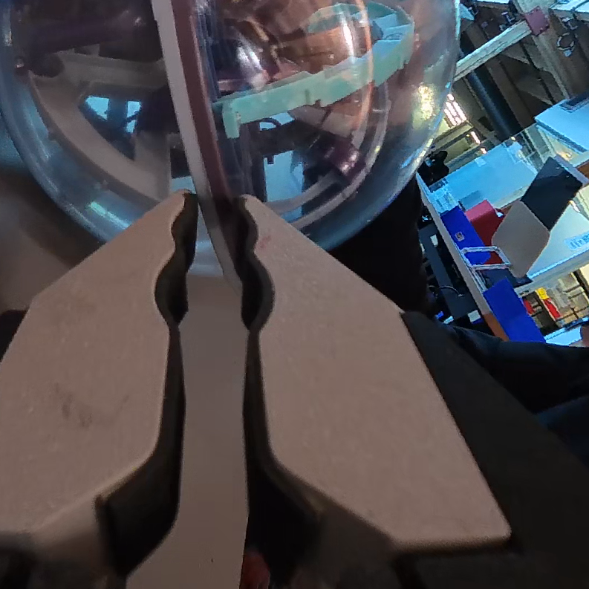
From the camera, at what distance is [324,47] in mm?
147

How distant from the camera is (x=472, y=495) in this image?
73mm

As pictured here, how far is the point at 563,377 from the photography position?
515 millimetres

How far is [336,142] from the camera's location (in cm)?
15.5

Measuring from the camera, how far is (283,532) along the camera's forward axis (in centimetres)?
7.6
